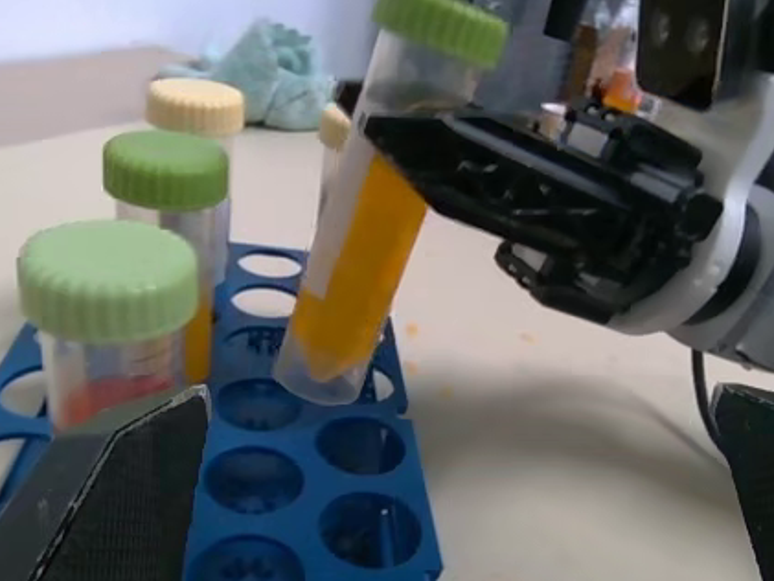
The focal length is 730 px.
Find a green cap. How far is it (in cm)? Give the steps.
Pixel: (103, 282)
Endpoints: (19, 282), (197, 282)
Size in pixels = 197 - 19 = 178 px
Real size ~ 3.4 cm
Depth = focal length * real size / size in pixels = 730 * 3.4 / 178 = 13.9 cm
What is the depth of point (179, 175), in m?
0.197
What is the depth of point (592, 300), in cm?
23.8
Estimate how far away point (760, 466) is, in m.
0.090
